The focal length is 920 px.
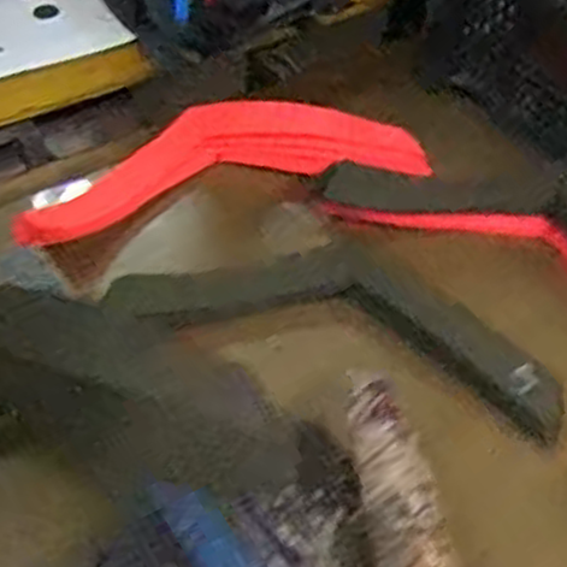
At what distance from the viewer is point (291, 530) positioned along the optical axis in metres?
0.50

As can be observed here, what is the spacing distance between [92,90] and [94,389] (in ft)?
1.24

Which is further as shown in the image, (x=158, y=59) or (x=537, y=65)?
(x=158, y=59)

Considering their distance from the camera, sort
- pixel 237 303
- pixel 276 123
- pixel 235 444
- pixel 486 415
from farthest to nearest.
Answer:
1. pixel 276 123
2. pixel 237 303
3. pixel 486 415
4. pixel 235 444

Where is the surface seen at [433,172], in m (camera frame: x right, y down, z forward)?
(0.125, -0.092, 0.757)

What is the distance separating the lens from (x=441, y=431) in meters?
0.59

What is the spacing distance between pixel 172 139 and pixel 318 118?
134 millimetres

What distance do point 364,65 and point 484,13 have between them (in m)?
0.15

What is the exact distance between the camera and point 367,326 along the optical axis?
0.65 m

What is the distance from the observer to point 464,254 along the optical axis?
701 mm

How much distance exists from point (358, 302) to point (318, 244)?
0.202 feet

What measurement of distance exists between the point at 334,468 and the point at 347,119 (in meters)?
0.39

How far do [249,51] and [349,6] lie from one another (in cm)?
10.6

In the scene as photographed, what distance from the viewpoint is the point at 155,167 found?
2.397 ft

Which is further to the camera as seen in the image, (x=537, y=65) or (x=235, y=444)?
(x=537, y=65)

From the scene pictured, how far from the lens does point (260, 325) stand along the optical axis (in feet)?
2.17

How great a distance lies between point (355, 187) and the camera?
0.73 metres

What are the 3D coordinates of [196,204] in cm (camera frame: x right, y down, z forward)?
(-6.8, -6.2, 72.6)

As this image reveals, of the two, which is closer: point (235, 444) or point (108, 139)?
point (235, 444)

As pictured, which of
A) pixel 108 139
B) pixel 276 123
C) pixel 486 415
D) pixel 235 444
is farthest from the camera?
pixel 108 139

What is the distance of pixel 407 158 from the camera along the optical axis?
2.501ft

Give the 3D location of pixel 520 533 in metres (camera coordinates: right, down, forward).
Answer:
(0.141, 0.148, 0.548)

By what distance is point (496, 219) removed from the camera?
730 mm
